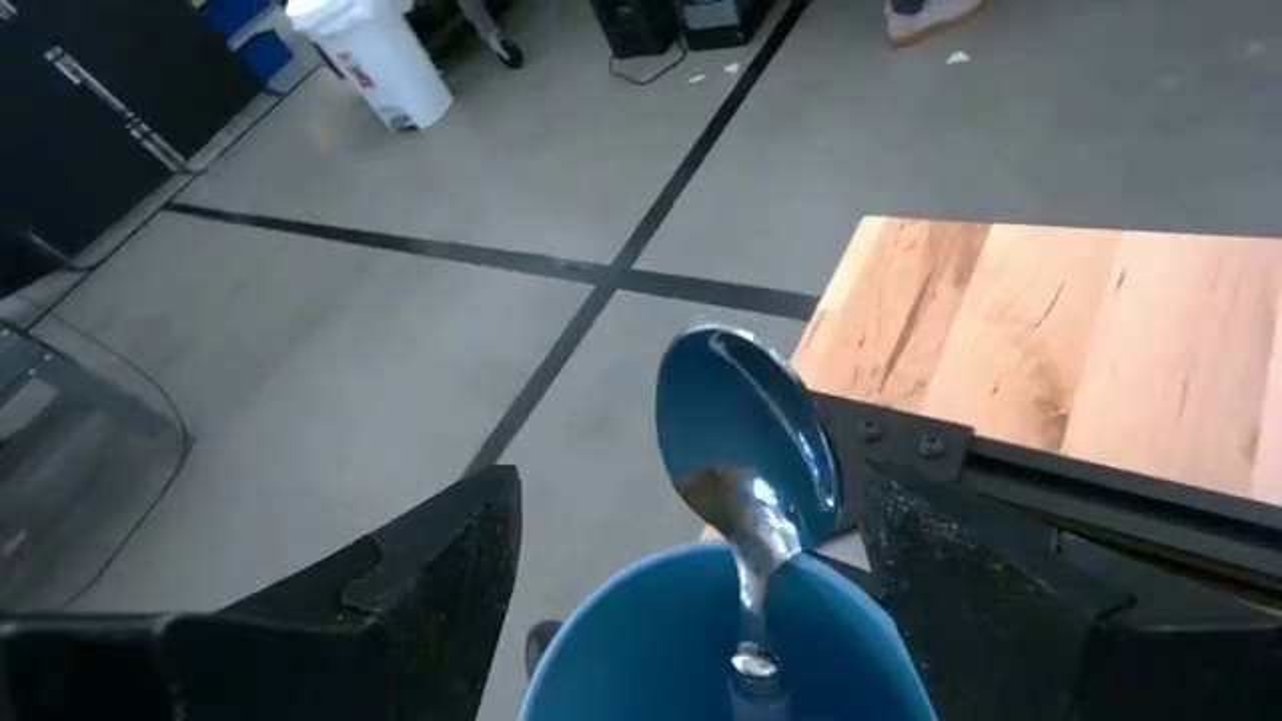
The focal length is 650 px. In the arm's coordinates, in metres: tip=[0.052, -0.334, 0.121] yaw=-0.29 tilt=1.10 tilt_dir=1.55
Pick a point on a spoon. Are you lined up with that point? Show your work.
Spoon: at (746, 433)
Spot straight below the gripper: (739, 519)
Offset right in the picture ≈ 0.006 m
Offset up in the picture ≈ 0.011 m
Picture right, in the arm's axes = (cos(yaw), sin(yaw)) = (cos(-0.29), sin(-0.29)) = (0.958, -0.286)
Picture up, in the arm's axes = (-sin(yaw), cos(yaw)) = (0.286, 0.958)
Move = offset right × picture right + offset up × picture up = 0.006 × (0.958, -0.286) + 0.011 × (0.286, 0.958) = (0.009, 0.009) m
Goal = tip + move = (0.052, -0.334) + (0.009, 0.009) = (0.061, -0.325) m
Length of the move = √(0.009² + 0.009²) = 0.013 m
Lined up (within 0.02 m)? 0.013 < 0.02, so yes
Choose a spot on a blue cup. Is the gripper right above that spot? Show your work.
Blue cup: at (662, 641)
Spot straight below the gripper: (739, 519)
Offset right in the picture ≈ -0.029 m
Offset up in the picture ≈ -0.012 m
Picture right, in the arm's axes = (cos(yaw), sin(yaw)) = (cos(-0.29), sin(-0.29)) = (0.958, -0.286)
Picture up, in the arm's axes = (-sin(yaw), cos(yaw)) = (0.286, 0.958)
Move = offset right × picture right + offset up × picture up = -0.029 × (0.958, -0.286) + (-0.012) × (0.286, 0.958) = (-0.031, -0.003) m
Goal = tip + move = (0.052, -0.334) + (-0.031, -0.003) = (0.021, -0.337) m
Length of the move = √((-0.031)² + (-0.003)²) = 0.031 m
Lined up (within 0.02 m)? 0.031 ≥ 0.02, so no
